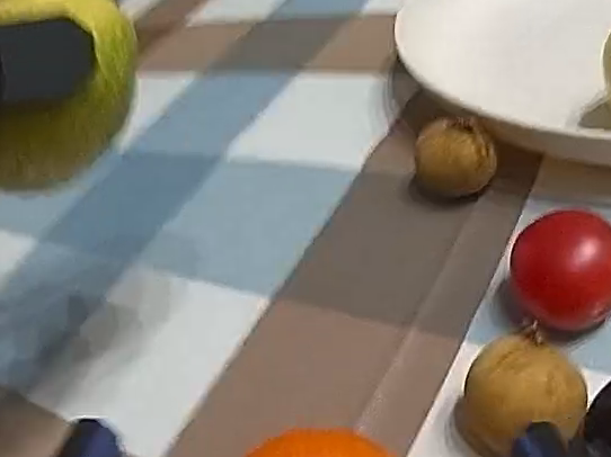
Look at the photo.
Using screen coordinates where y increases downward, is the dy needed to move a cursor from the tan round fruit near column 525, row 395 to the small brown fruit near column 455, row 155 positive or negative?
[A] negative [B] positive
=> [A] negative
With two side-by-side cameras at this spot, which would have the smaller pixel offset between views: the small brown fruit near column 455, row 155 or the tan round fruit near column 525, row 395?
[A] the tan round fruit [B] the small brown fruit
=> [B] the small brown fruit
If this image were displayed mirrored, would the tan round fruit near column 525, row 395 show up on the right or left half?
[A] right [B] left
=> [B] left
